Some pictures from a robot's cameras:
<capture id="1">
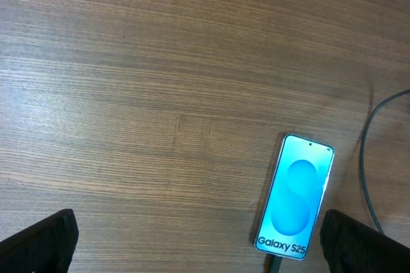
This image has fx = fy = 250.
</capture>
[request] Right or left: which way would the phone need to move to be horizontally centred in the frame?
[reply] left
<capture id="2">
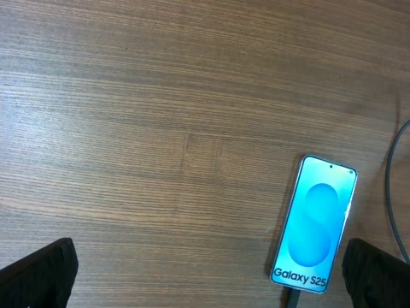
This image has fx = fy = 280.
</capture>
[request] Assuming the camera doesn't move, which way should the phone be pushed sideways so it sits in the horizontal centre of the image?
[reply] left
